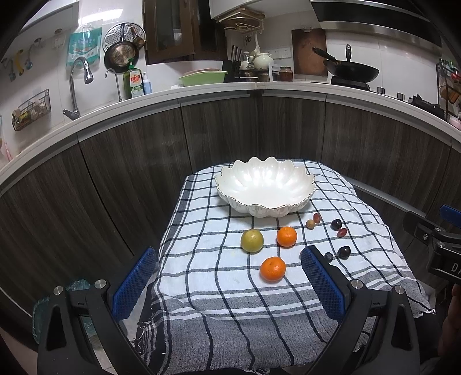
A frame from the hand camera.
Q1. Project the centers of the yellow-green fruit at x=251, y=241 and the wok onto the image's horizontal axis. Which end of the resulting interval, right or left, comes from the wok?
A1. right

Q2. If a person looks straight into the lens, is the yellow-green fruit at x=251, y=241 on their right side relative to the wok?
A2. yes

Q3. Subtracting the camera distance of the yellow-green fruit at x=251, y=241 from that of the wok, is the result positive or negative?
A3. positive

